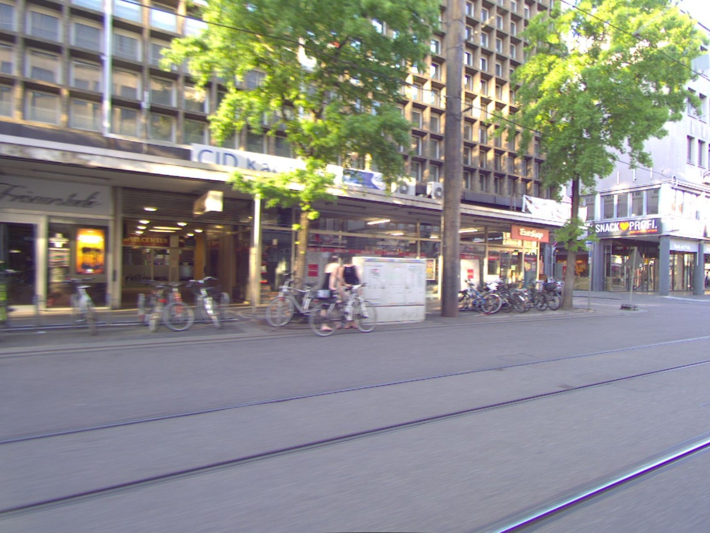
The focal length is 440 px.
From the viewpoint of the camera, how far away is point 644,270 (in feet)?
113

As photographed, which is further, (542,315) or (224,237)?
(224,237)

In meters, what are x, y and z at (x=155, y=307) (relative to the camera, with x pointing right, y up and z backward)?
(-4.10, -0.81, -9.26)

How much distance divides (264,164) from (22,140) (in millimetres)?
5629

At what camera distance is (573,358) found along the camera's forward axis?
746cm

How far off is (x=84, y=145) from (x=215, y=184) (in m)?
3.49

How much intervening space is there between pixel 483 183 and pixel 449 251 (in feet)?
27.7

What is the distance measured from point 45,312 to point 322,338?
24.7ft

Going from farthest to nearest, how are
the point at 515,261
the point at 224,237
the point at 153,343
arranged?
the point at 515,261, the point at 224,237, the point at 153,343

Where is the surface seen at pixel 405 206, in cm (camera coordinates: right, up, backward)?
(188, 210, -1591)

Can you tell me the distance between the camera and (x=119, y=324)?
946cm

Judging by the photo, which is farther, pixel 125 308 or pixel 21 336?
pixel 125 308

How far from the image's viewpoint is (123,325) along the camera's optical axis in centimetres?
943

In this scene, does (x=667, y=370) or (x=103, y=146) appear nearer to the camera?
(x=667, y=370)

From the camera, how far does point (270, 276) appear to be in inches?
689

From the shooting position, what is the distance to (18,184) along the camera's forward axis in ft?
37.8

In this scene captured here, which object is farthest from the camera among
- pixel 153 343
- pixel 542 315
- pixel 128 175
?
pixel 542 315

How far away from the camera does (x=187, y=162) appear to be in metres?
10.8

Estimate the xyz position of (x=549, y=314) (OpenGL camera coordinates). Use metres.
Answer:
(6.14, -1.46, -13.44)

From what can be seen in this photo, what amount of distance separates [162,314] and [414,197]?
8895 mm

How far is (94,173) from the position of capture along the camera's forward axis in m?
11.3

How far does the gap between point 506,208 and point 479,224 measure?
1503 mm

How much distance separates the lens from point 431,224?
21952 mm
